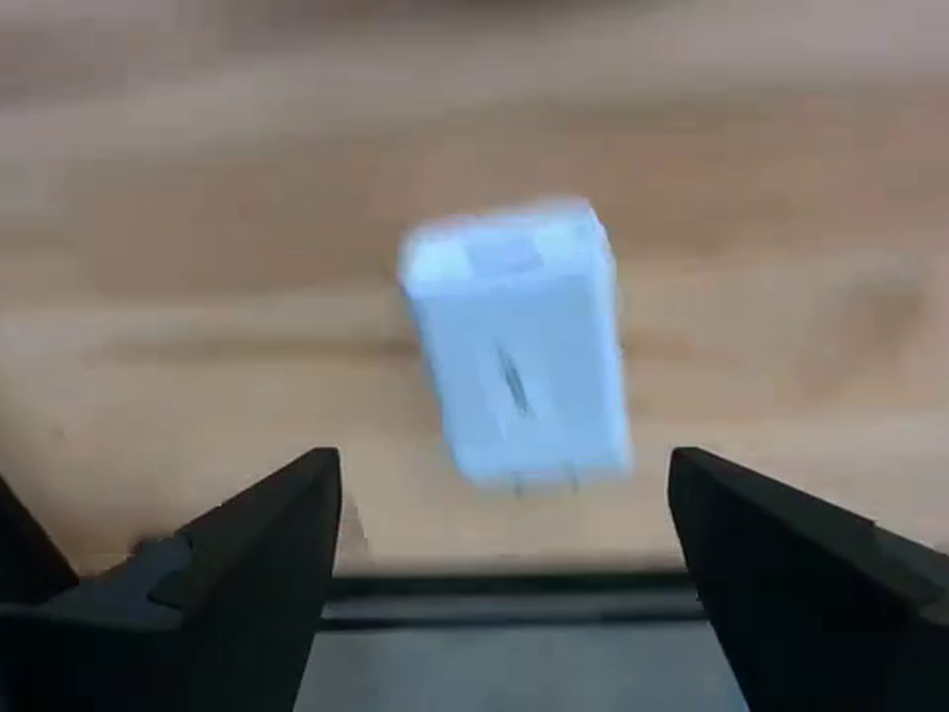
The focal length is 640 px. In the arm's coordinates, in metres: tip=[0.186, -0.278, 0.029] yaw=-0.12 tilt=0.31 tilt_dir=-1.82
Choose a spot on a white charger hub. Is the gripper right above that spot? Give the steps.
White charger hub: at (507, 273)
Where the gripper would land: (504, 411)
Gap right in the picture ≈ 0.000 m
Gap up in the picture ≈ 0.027 m
Picture right, in the arm's axes = (cos(yaw), sin(yaw)) = (cos(-0.12), sin(-0.12)) = (0.993, -0.120)
Picture up, in the arm's axes = (-sin(yaw), cos(yaw)) = (0.120, 0.993)
Move = gap right × picture right + gap up × picture up = 0.000 × (0.993, -0.120) + 0.027 × (0.120, 0.993) = (0.003, 0.027) m
New position = tip + move = (0.186, -0.278) + (0.003, 0.027) = (0.189, -0.251) m
Distance to move = √(0.003² + 0.027²) = 0.027 m
Lined up (within 0.02 m)? 0.027 ≥ 0.02, so no
